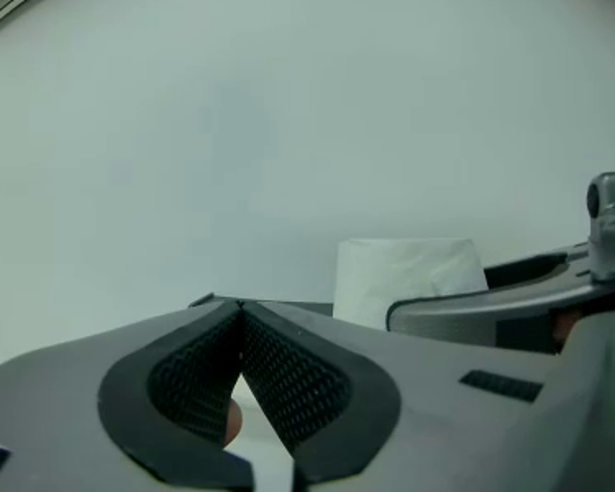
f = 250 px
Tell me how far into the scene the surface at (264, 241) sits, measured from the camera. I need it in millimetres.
379 millimetres
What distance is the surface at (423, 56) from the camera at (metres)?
0.418 metres
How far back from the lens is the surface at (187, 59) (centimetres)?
40.1 centimetres
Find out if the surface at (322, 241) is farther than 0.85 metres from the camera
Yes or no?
No
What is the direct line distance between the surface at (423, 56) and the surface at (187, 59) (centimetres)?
52.0 centimetres
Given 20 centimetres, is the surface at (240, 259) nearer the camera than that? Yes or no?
No
